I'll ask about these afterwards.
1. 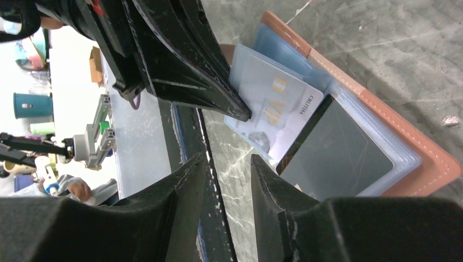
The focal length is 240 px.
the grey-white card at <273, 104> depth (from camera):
170 mm
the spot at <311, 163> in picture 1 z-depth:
166 mm
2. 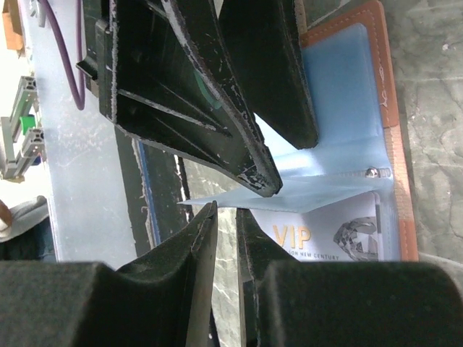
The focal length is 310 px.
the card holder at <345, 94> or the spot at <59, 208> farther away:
the spot at <59, 208>
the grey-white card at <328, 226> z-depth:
173 mm
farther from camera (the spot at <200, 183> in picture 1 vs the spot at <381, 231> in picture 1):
the spot at <200, 183> in picture 1
